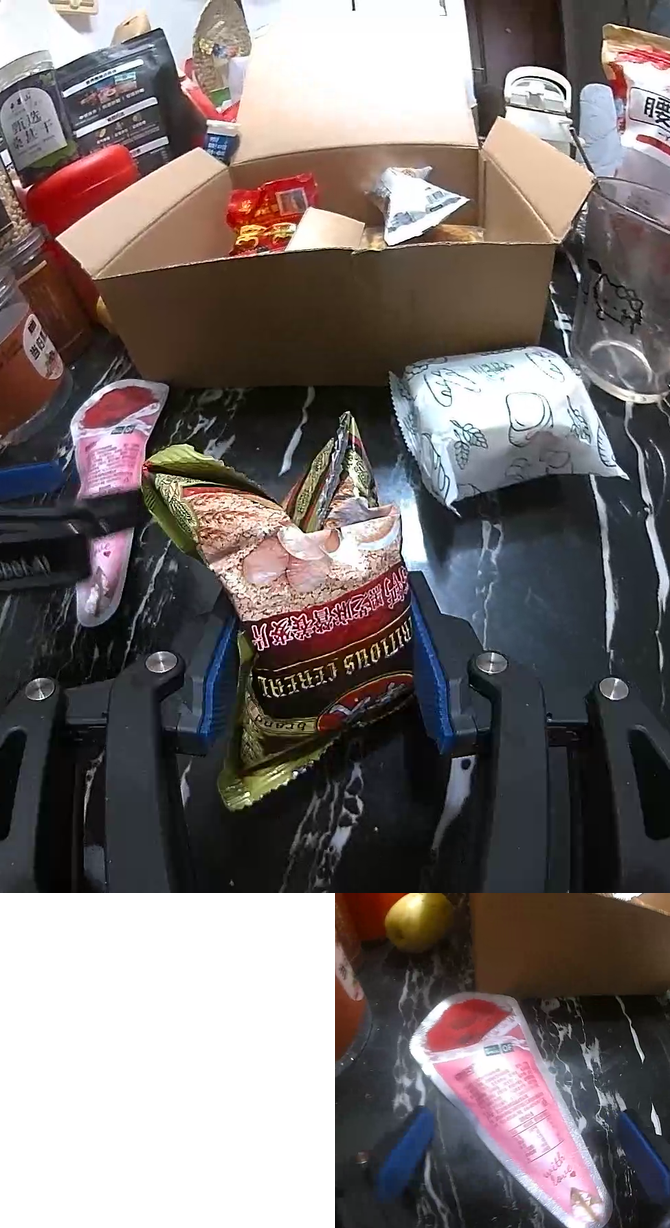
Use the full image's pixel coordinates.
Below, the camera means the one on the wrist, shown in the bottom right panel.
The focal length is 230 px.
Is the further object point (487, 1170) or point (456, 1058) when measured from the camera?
point (456, 1058)

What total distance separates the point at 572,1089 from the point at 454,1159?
3.06 inches

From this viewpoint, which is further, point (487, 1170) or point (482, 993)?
point (482, 993)

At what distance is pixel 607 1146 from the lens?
0.382ft

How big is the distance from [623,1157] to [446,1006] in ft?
0.487

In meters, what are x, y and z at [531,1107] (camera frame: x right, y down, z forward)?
(0.016, 0.026, 0.123)

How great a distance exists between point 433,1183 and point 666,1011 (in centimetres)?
21.9

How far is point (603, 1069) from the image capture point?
13.8 cm

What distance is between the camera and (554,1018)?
15.2 centimetres

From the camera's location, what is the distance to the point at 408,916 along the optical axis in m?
0.133

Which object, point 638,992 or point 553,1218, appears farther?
point 638,992

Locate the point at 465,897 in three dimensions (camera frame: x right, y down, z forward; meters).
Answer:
(-0.049, -0.192, 0.224)

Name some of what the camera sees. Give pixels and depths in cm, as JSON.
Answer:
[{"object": "cardboard box", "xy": [584, 947], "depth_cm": 11.3}, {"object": "black marble table", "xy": [599, 1059], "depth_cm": 14.0}, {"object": "pink cone-shaped packet", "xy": [512, 1101], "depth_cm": 12.3}, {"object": "yellow-green fruit", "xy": [418, 918], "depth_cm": 13.5}]

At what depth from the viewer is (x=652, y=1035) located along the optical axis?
0.498 ft

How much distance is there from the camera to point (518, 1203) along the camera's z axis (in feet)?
0.337

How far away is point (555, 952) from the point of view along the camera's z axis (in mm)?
116

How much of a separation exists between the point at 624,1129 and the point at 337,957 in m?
0.172

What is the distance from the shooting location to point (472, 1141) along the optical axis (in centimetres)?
11.6
